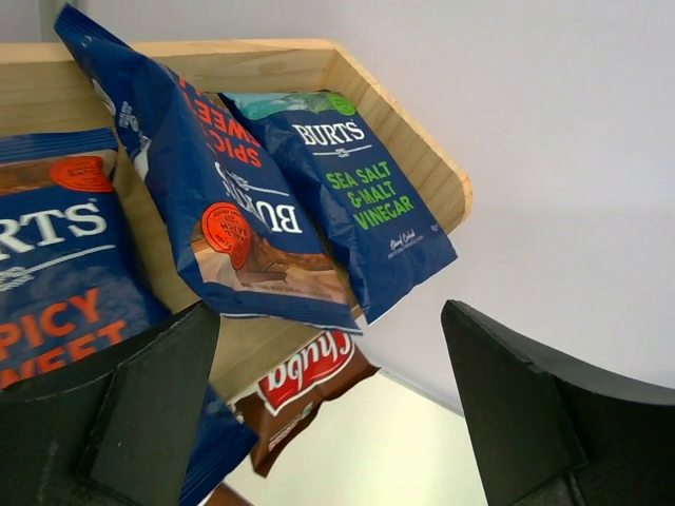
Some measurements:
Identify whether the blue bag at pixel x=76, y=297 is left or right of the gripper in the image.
left
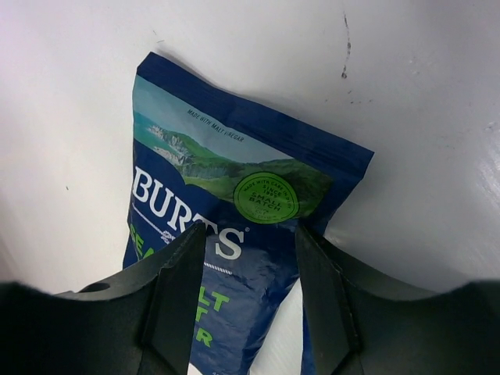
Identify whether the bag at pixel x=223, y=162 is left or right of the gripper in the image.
left
